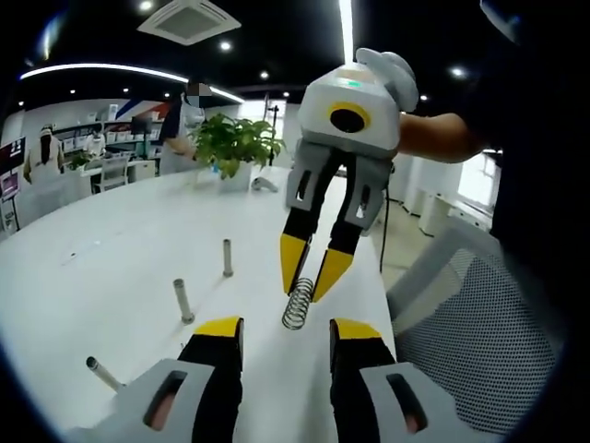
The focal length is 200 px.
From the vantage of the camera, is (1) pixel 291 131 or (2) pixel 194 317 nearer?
(2) pixel 194 317

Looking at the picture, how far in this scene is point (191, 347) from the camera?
0.068 m

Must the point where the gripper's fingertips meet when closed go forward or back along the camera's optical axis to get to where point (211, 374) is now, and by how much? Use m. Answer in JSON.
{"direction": "back", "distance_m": 0.063}

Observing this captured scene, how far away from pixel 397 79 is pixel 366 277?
0.967 feet

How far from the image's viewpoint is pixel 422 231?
3.128 metres

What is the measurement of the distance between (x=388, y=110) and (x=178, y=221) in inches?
19.16

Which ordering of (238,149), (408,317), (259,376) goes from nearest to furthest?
1. (259,376)
2. (408,317)
3. (238,149)

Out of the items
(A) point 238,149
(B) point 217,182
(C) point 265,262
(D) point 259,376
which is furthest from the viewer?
(B) point 217,182

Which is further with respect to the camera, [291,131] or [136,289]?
[291,131]

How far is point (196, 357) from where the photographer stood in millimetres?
62

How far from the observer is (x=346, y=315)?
22.8 cm

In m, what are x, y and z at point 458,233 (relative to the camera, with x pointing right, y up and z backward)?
(0.235, -0.006, -0.198)

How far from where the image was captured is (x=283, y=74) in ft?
11.204

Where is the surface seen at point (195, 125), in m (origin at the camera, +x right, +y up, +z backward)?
(-0.680, 0.734, -1.135)

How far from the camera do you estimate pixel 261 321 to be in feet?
0.678

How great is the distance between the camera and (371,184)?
14.4 cm

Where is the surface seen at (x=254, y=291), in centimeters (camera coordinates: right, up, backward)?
(-5.0, -8.6, -25.6)

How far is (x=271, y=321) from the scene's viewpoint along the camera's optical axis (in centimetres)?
20.9

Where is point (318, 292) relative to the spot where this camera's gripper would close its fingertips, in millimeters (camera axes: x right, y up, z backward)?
(18, 9, -30)

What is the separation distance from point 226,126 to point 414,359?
0.860 metres

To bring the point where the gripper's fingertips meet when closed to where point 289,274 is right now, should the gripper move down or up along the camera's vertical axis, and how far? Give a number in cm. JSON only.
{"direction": "up", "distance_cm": 2.3}

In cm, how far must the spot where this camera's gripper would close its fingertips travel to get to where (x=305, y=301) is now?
3.1

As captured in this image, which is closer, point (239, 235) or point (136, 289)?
point (136, 289)

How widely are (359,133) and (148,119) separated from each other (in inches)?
162.16

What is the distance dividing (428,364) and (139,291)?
1.281 ft

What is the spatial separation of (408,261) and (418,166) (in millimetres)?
3210

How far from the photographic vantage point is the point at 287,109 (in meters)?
4.558
